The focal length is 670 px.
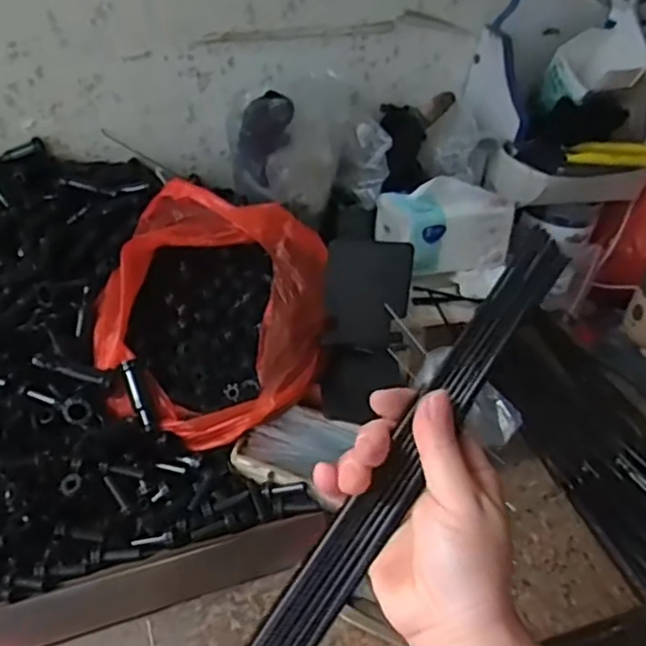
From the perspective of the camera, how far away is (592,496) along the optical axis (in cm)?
62.3

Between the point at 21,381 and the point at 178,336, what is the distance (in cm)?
14.9

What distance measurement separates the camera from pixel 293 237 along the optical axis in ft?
2.185

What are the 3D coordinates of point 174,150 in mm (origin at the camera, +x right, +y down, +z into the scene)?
(-194, -218, 868)

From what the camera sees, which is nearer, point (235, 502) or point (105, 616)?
point (105, 616)

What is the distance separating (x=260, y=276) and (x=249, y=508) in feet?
0.803

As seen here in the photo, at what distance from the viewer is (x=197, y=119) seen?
86.1 cm

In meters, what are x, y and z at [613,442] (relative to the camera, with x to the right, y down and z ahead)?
(0.277, 0.118, 0.663)

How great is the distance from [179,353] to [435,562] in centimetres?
40.3

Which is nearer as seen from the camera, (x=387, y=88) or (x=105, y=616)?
(x=105, y=616)

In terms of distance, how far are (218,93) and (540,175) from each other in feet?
1.334

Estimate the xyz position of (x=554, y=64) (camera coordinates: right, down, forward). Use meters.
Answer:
(0.308, -0.344, 0.962)

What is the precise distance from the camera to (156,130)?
0.843 metres

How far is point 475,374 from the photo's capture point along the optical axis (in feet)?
1.104

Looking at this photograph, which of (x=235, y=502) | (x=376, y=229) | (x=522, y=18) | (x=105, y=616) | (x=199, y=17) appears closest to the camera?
(x=105, y=616)

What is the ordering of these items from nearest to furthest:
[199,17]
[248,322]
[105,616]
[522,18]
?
1. [105,616]
2. [248,322]
3. [199,17]
4. [522,18]

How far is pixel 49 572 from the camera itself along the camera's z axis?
1.625ft

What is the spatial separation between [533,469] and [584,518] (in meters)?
0.063

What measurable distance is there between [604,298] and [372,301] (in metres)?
0.482

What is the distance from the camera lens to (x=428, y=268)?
2.740ft

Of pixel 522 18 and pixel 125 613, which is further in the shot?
pixel 522 18

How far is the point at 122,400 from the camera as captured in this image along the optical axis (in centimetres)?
58.6

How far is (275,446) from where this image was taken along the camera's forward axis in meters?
0.610
